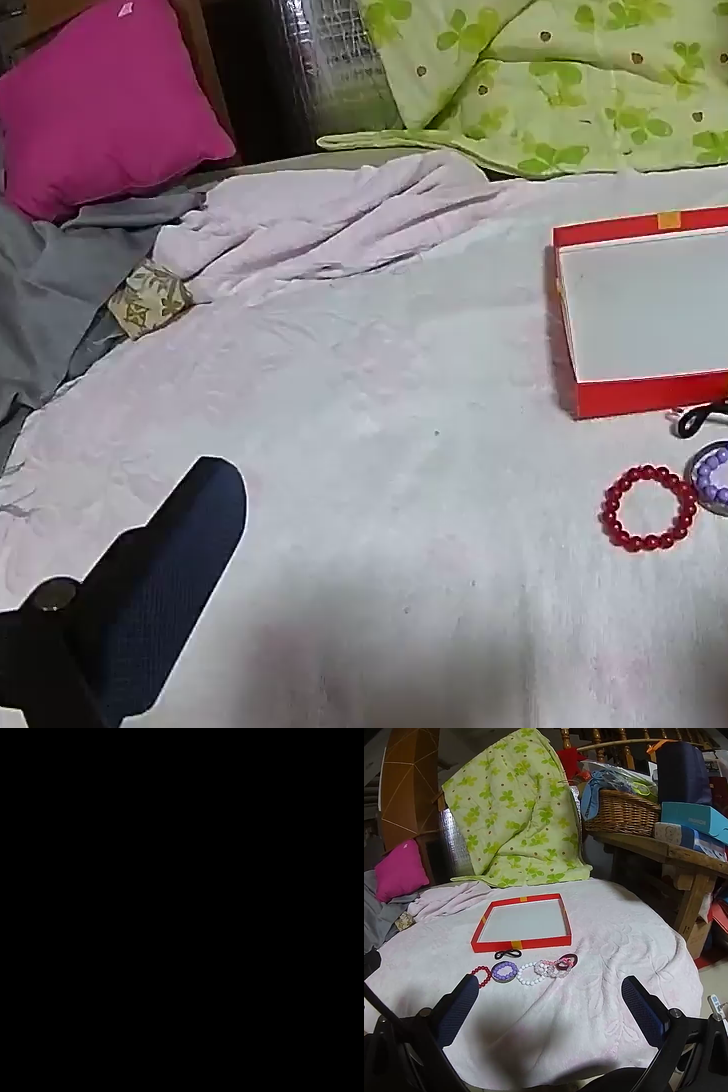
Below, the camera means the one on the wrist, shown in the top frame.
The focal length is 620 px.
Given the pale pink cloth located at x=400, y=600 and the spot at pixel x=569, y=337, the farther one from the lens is the spot at pixel x=569, y=337.
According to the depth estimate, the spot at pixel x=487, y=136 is 37.1 inches from the camera.
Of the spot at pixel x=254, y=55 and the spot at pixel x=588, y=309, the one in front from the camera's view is the spot at pixel x=588, y=309.
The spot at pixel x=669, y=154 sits 30.1 inches from the camera.
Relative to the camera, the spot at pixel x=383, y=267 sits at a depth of 29.8 inches.
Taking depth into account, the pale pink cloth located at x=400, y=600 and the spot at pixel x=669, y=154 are 28.9 inches apart.
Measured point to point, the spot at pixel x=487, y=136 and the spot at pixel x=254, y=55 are 21.2 inches apart.
